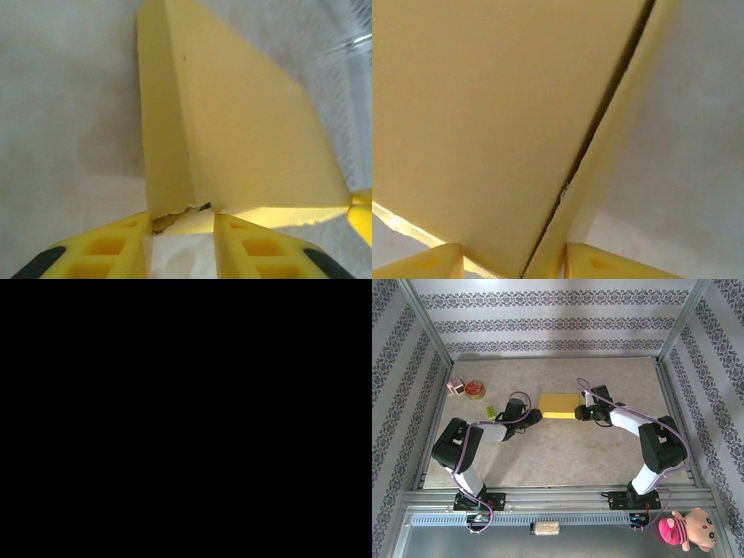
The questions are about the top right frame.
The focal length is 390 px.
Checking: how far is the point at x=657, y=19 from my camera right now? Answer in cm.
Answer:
11.8 cm
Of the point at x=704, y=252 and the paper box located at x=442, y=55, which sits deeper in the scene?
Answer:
the point at x=704, y=252
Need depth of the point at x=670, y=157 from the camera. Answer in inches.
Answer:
5.6 in
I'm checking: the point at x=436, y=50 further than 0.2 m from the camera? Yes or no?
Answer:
no
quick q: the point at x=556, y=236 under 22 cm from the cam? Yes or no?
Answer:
yes
